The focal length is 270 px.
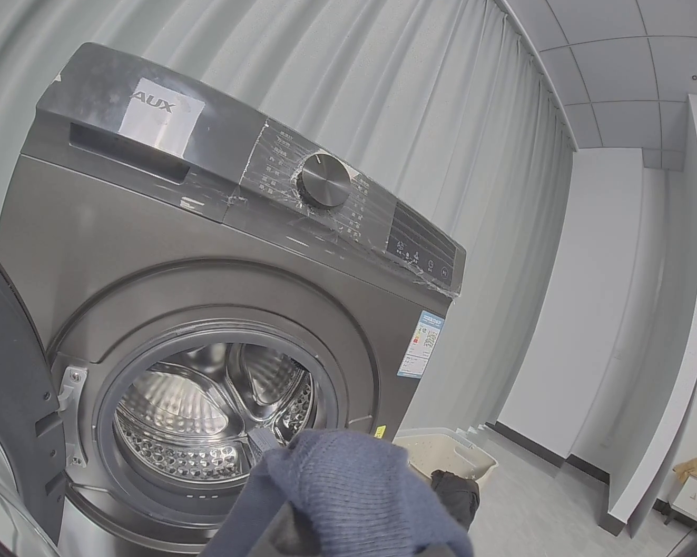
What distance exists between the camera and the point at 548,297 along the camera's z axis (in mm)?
2065

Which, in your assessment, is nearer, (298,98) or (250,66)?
(250,66)

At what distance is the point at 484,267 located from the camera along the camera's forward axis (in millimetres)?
1465

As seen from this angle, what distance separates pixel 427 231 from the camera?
40.4cm

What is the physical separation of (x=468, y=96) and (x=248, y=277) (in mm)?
1500

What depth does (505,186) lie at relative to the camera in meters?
1.476

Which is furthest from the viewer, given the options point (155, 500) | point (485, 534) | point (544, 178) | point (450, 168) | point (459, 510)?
point (544, 178)

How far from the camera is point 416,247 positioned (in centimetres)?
38.7

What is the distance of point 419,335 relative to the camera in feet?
1.395

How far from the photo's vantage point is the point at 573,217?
204.9 cm

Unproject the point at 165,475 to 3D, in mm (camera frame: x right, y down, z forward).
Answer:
(-284, 298, 306)

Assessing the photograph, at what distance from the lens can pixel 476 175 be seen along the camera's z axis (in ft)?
4.266

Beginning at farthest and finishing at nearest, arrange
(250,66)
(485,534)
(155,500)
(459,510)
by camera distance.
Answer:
1. (485,534)
2. (250,66)
3. (459,510)
4. (155,500)

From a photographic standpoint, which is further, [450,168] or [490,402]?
[490,402]

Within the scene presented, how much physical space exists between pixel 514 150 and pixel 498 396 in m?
1.838

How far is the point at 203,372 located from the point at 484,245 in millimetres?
1453

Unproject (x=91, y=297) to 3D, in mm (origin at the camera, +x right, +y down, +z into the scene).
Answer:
(-240, 11, 196)

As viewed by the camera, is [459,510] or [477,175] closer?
[459,510]

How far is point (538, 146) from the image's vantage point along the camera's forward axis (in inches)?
66.17

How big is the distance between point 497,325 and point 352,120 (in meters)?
1.519

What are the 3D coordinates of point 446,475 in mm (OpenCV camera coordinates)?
(246, 479, 550)

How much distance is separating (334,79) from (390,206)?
0.759 meters

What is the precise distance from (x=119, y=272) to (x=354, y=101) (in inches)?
37.22
